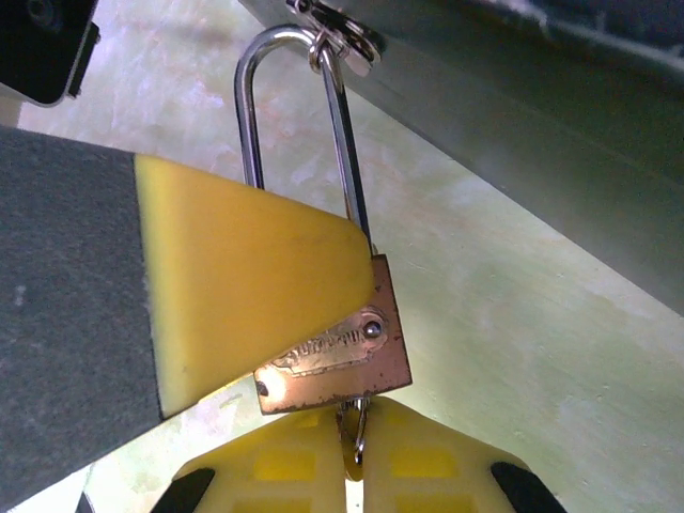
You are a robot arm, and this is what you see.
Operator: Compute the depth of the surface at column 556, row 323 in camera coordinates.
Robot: 10.5 centimeters.
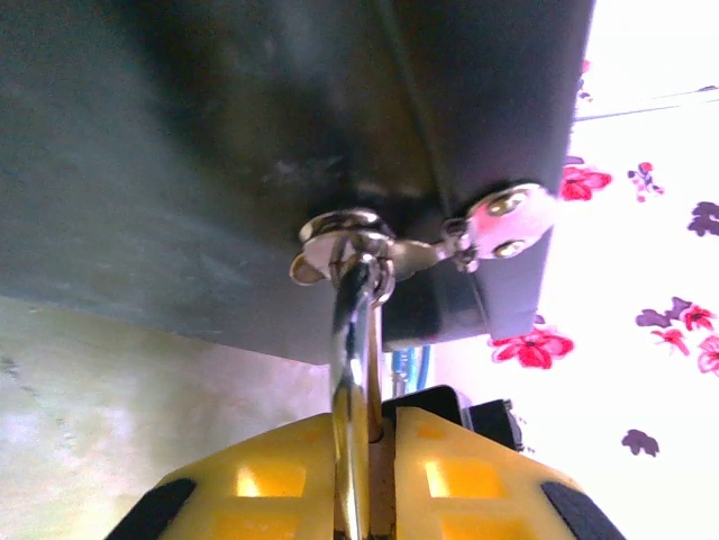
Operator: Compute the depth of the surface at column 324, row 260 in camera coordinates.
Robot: 7.2 centimeters.
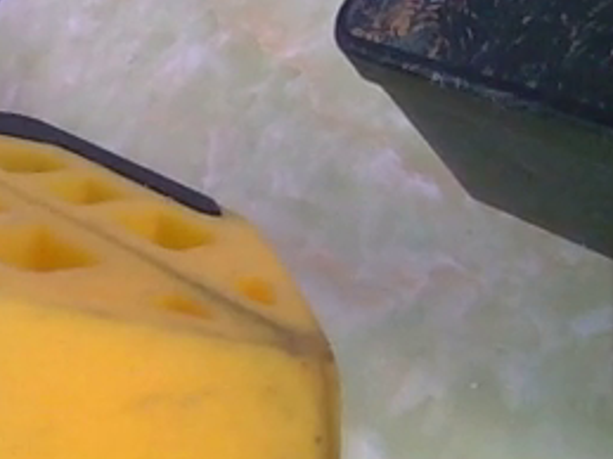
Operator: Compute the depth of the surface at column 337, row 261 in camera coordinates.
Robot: 33.5 centimeters.
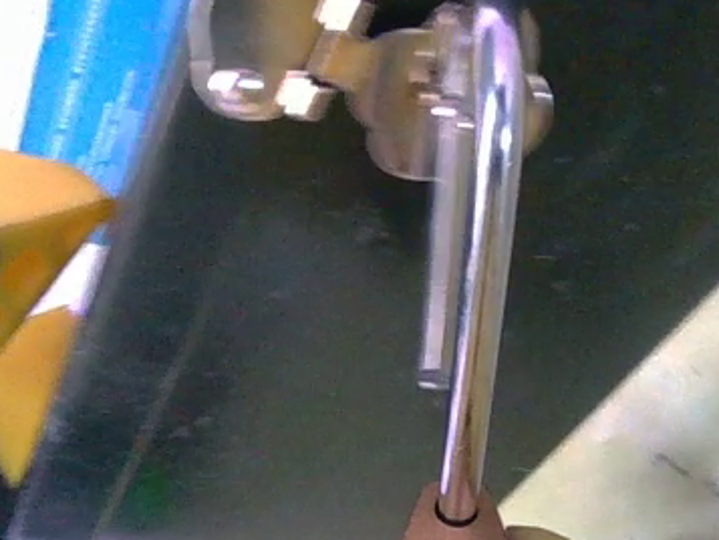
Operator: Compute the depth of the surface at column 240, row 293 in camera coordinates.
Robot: 11.5 centimeters.
